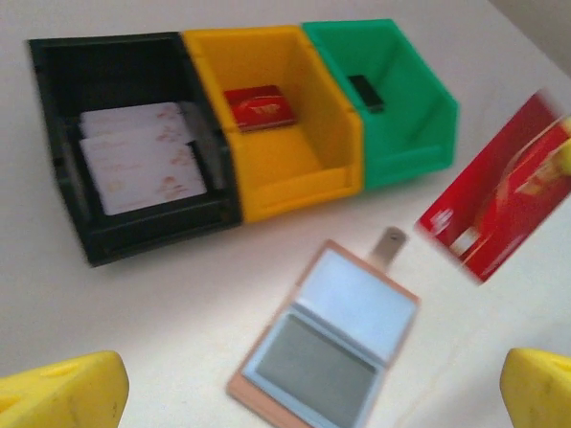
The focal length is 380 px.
Query: Looking at this photo, what's the depth of the dark grey card at (316, 370) in centimetres?
Result: Close to 29.1 cm.
Query: In the gripper's frame of reference, is the dark grey card at (316, 370) up or down from the jaws' axis, and how much in centimetres?
Result: You need 15.2 cm down.
Query: Q: lateral offset of the dark grey card at (316, 370) from the end effector's fingertips. Give it in centimetres.
Result: 0.5 cm to the right.
